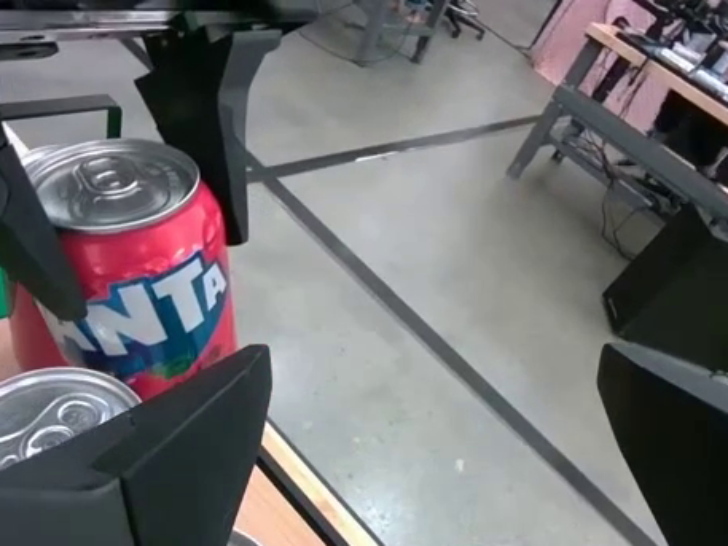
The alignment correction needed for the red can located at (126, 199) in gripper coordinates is 9.5 centimetres left and 2.4 centimetres up.
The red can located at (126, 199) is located 11.7 centimetres from the end effector's fingertips.
